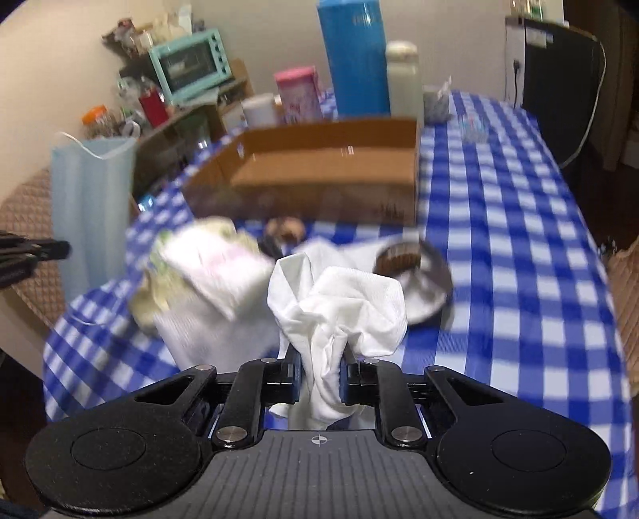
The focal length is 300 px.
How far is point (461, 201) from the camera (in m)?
0.37
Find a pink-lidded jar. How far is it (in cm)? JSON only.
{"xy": [298, 87], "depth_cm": 55.5}
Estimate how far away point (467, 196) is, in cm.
37.1
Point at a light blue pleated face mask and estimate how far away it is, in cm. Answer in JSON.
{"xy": [92, 173], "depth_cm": 20.3}
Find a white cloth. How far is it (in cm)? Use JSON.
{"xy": [324, 305], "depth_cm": 13.5}
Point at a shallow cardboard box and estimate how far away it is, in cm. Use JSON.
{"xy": [331, 188], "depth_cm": 33.6}
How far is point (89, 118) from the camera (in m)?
0.79
